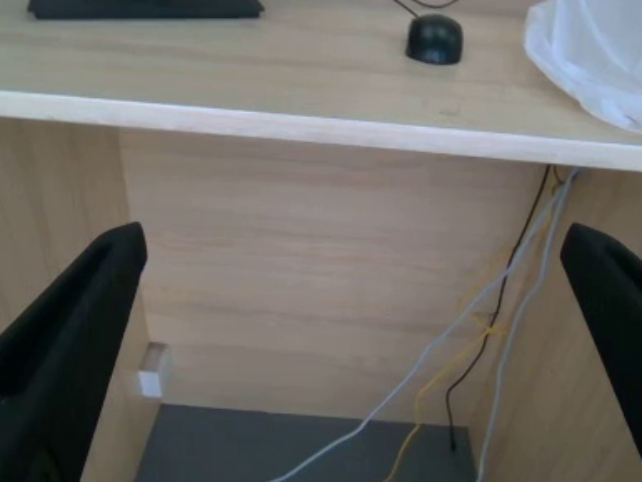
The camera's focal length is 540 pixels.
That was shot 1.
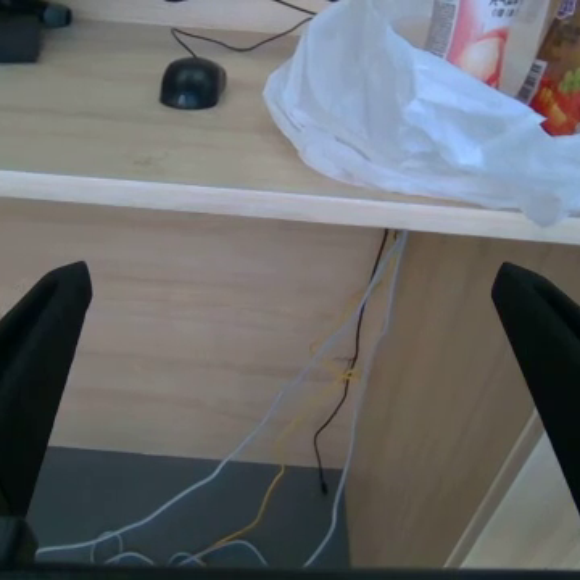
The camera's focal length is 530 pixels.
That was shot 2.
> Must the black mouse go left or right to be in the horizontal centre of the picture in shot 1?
Left.
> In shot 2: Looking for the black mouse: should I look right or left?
Left.
